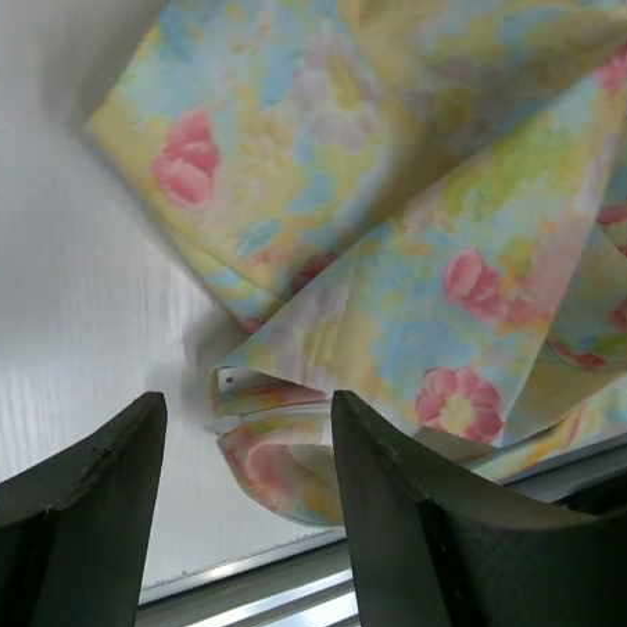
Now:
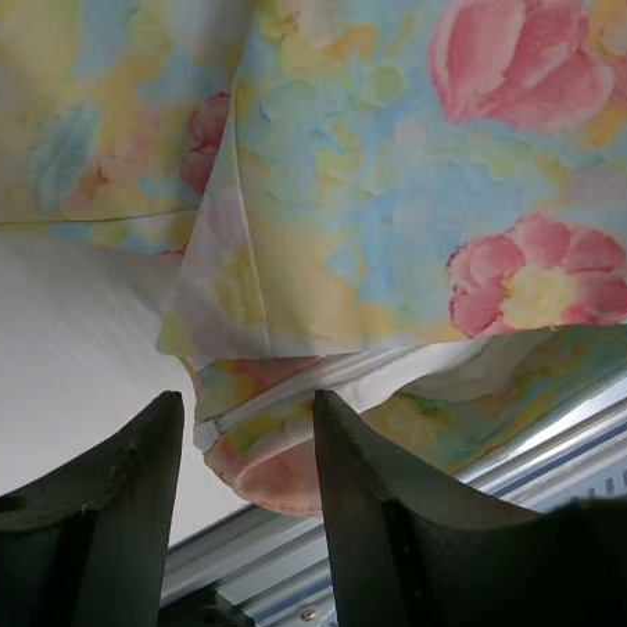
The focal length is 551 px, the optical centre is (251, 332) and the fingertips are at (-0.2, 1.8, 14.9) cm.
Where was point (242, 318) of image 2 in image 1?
[313, 359]
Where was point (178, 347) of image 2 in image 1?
[258, 363]
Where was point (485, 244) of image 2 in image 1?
[445, 373]
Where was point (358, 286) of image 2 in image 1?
[379, 365]
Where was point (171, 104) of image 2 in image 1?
[309, 245]
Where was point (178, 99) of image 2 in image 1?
[313, 245]
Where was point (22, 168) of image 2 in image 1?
[240, 230]
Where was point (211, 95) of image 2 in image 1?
[328, 251]
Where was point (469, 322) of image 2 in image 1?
[423, 412]
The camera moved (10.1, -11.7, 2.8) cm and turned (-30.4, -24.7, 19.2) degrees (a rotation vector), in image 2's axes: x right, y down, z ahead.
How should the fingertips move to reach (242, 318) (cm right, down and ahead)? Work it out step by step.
Match in image 1: (313, 359)
Lens distortion: small
With the camera's turn undone = (313, 359) rotated by (30.4, 24.7, -19.2) degrees = (564, -62)
Parallax in y = -62 - 318 = -380 px
Pixels from centre = -62 - 332 = -394 px
Depth = (focal length · move down - pixels from centre · move ahead) / parallax = (551 · (-11.7) - (-394) · 2.8) / (-380) = (-6446.7 - (-1103.2)) / (-380) = -5343.5 / (-380) = 14.1 cm
Right of the camera = (x - centre x) · depth / focal length = (242 - 251) · 14.1 / 551 = -0.2 cm
Down from the camera = (y - centre y) · depth / focal length = (318 - 332) · 14.1 / 551 = -0.4 cm
Offset = (right, down, depth) - fingertips = (-0.2, -0.4, 14.1) - (-0.2, 1.8, 14.9) = (0.0, -2.2, -0.8) cm
Would the fingertips close on that exact spot? no
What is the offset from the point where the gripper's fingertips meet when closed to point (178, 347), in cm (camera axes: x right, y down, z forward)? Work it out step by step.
Match in image 1: (258, 363)
Lens distortion: small
With the camera's turn undone = (258, 363) rotated by (30.4, 24.7, -19.2) degrees = (487, -19)
Parallax in y = -19 - 347 = -366 px
Pixels from centre = -19 - 332 = -351 px
Depth = (focal length · move down - pixels from centre · move ahead) / parallax = (551 · (-11.7) - (-351) · 2.8) / (-366) = (-6446.7 - (-982.8)) / (-366) = -5463.9 / (-366) = 14.9 cm
Right of the camera = (x - centre x) · depth / focal length = (178 - 251) · 14.9 / 551 = -2.0 cm
Down from the camera = (y - centre y) · depth / focal length = (347 - 332) · 14.9 / 551 = 0.4 cm
Offset = (right, down, depth) - fingertips = (-2.0, 0.4, 14.9) - (-0.2, 1.8, 14.9) = (-1.8, -1.4, 0.0) cm
Would the fingertips close on that exact spot? maybe
